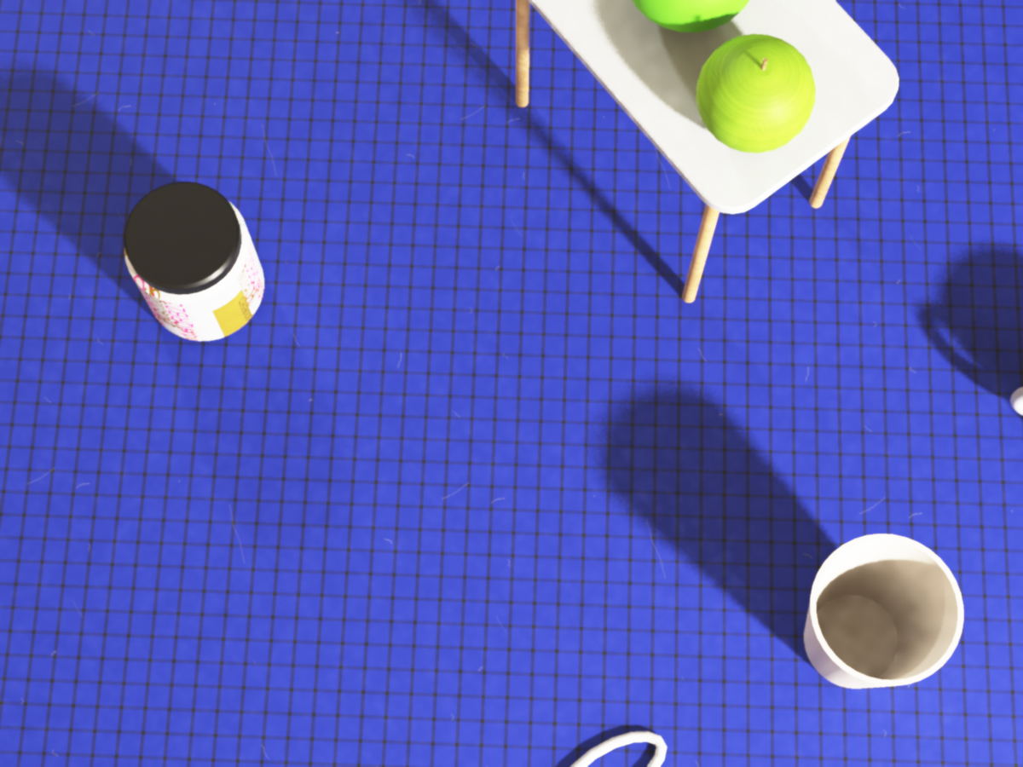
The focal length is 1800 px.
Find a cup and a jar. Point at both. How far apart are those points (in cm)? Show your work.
Cup: at (882, 614), depth ≈ 119.2 cm
Jar: at (193, 261), depth ≈ 116.1 cm
Difference in the image plane ≈ 50.6 cm
Depth difference = 119.2 - 116.1 = 3.1 cm
Total distance = √(difference in the image plane² + depth difference²) = √(50.6² + 3.1²) = 50.7 cm
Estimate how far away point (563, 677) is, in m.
1.184
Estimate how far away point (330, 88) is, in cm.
131.0
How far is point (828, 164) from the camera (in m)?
1.213
